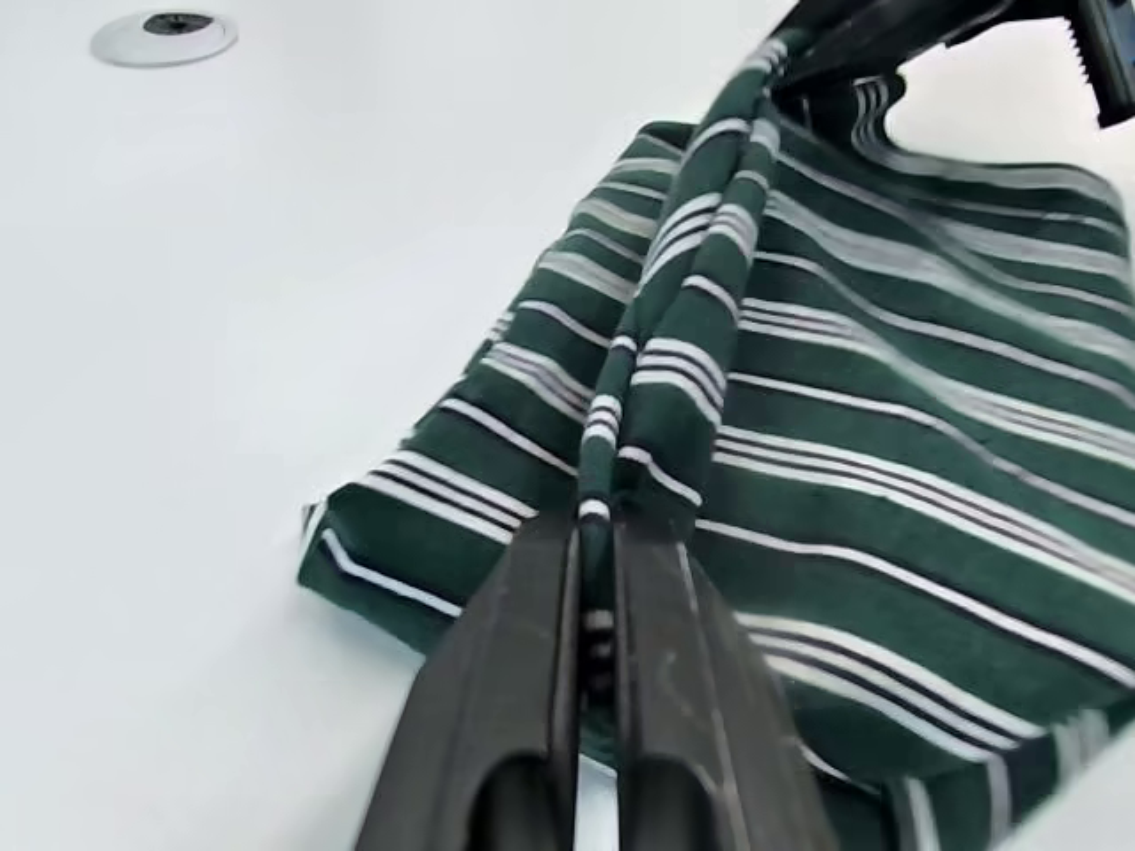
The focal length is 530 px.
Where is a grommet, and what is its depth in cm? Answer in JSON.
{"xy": [165, 38], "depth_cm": 23.6}
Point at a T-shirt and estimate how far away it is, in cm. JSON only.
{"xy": [885, 479], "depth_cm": 11.0}
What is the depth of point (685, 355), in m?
0.10
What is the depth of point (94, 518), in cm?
11.9
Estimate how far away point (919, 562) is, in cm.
10.1
